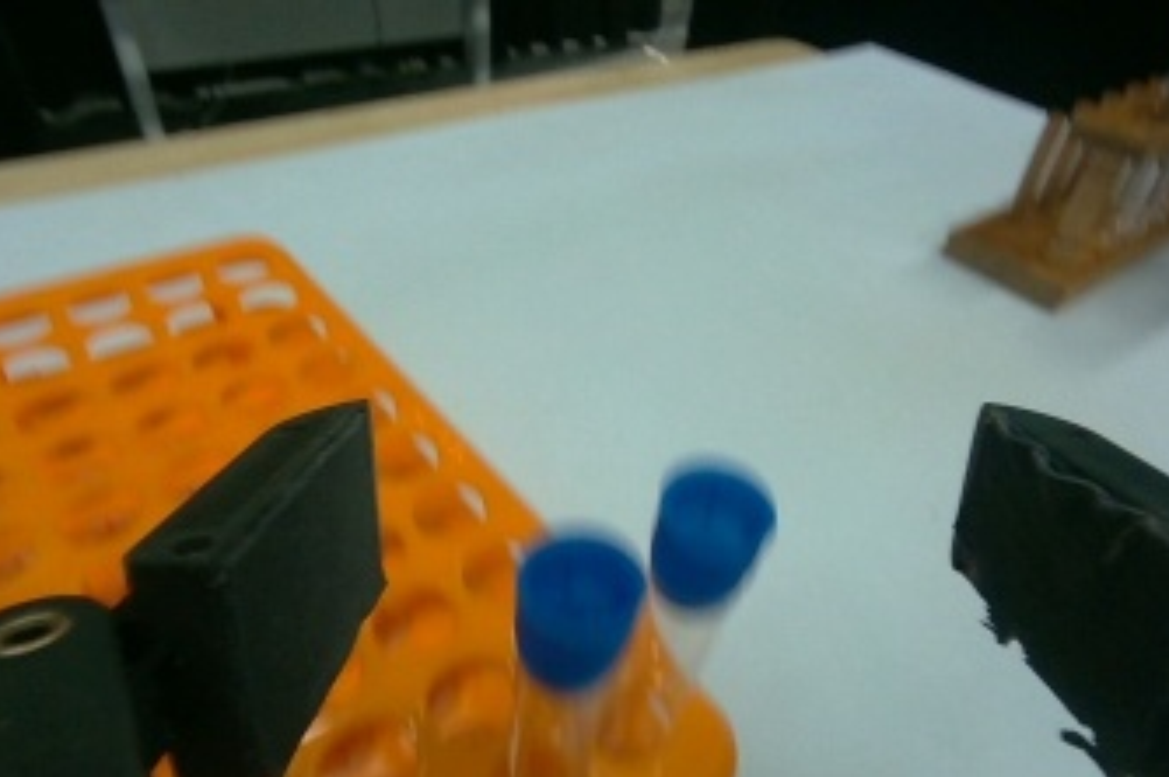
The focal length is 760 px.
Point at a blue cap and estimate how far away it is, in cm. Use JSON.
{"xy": [579, 586], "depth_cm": 9.4}
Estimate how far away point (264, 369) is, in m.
0.222
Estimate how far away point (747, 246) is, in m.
0.400
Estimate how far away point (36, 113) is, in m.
1.376
